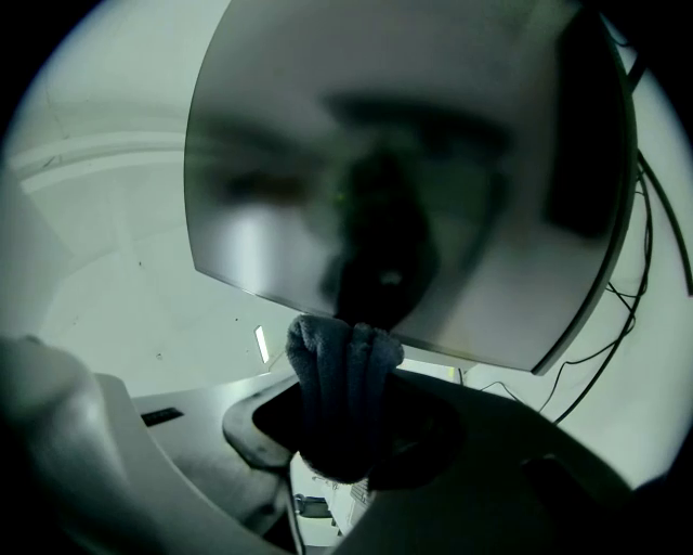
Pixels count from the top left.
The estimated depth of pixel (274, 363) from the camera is 4.64 m.
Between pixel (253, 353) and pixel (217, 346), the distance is 1.41 m.
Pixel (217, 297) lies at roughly 2.39 m from the camera.
